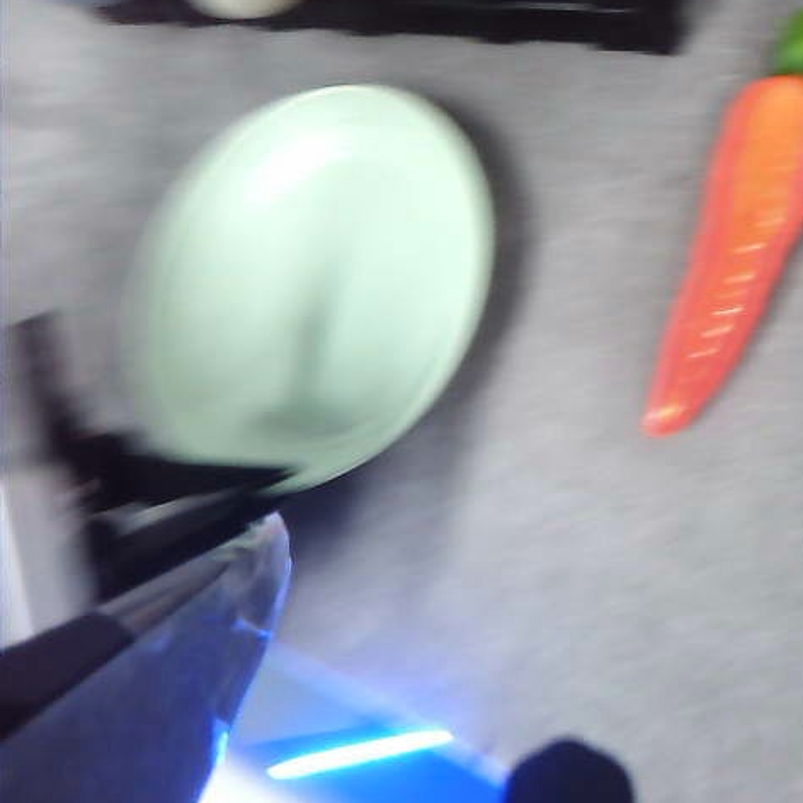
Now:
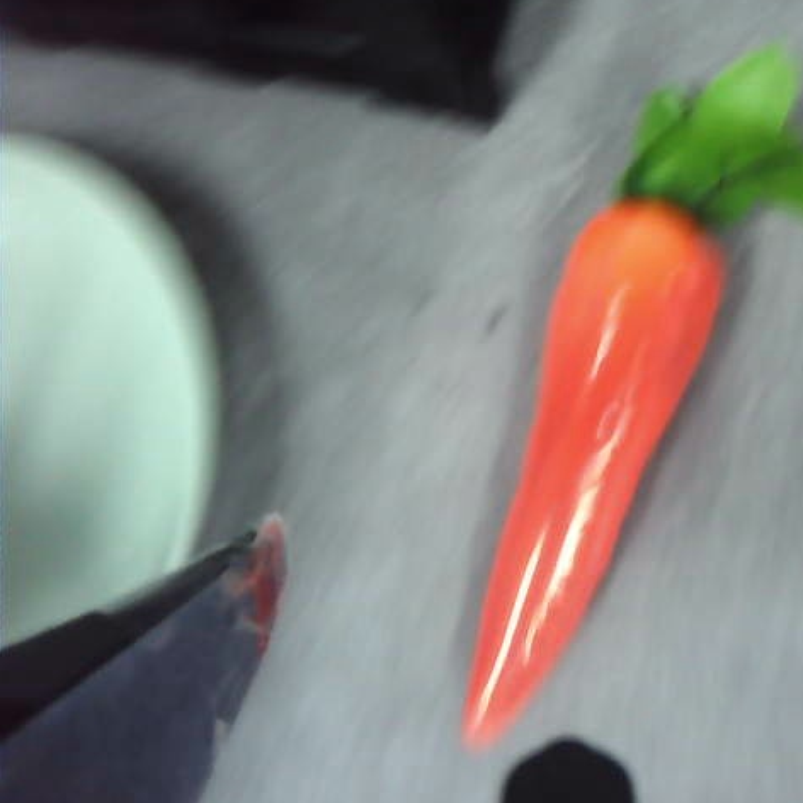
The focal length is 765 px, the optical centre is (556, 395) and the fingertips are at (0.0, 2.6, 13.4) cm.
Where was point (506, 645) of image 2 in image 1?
[679, 372]
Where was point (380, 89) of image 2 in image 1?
[597, 37]
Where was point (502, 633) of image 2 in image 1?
[677, 365]
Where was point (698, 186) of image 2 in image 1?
out of view
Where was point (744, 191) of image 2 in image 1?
out of view
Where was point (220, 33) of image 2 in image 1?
[488, 6]
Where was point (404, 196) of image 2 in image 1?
[613, 105]
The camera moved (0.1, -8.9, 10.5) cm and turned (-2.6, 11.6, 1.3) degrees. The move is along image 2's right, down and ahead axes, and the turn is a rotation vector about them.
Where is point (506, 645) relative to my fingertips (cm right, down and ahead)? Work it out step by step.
In image 1: (679, 372)
Lens distortion: small
With the camera's turn undone = (679, 372) rotated by (2.6, -11.6, -1.3) degrees = (522, 337)
Parallax in y = 337 - 645 = -308 px
Pixels from centre = 337 - 395 = -58 px
Depth = (focal length × move down - pixels from centre × move ahead) / parallax = (765 × (-8.9) - (-58) × 10.5) / (-308) = (-6808.5 - (-609)) / (-308) = -6199.5 / (-308) = 20.1 cm
Right of the camera = (x - centre x) × depth / focal length = (506 - 556) × 20.1 / 765 = -1.3 cm
Down from the camera = (y - centre y) × depth / focal length = (645 - 395) × 20.1 / 765 = 6.6 cm
From the fingertips = (right, down, depth) - fingertips = (-1.3, 6.6, 20.1) - (0.0, 2.6, 13.4) = (-1.3, 4.0, 6.7) cm
Between the fingers? no
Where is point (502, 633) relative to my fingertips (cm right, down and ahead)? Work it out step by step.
In image 1: (677, 365)
Lens distortion: small
With the camera's turn undone = (677, 365) rotated by (2.6, -11.6, -1.3) degrees = (520, 330)
Parallax in y = 330 - 633 = -303 px
Pixels from centre = 330 - 395 = -65 px
Depth = (focal length × move down - pixels from centre × move ahead) / parallax = (765 × (-8.9) - (-65) × 10.5) / (-303) = (-6808.5 - (-682.5)) / (-303) = -6126 / (-303) = 20.2 cm
Right of the camera = (x - centre x) × depth / focal length = (502 - 556) × 20.2 / 765 = -1.4 cm
Down from the camera = (y - centre y) × depth / focal length = (633 - 395) × 20.2 / 765 = 6.3 cm
From the fingertips = (right, down, depth) - fingertips = (-1.4, 6.3, 20.2) - (0.0, 2.6, 13.4) = (-1.4, 3.7, 6.8) cm
Between the fingers? no
